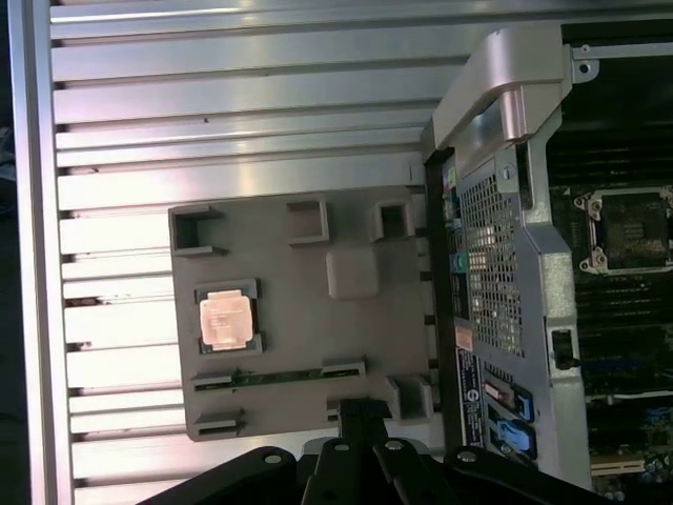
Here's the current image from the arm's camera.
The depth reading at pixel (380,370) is 37 cm.
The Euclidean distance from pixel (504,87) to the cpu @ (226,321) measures 27 cm.
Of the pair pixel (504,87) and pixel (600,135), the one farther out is pixel (600,135).
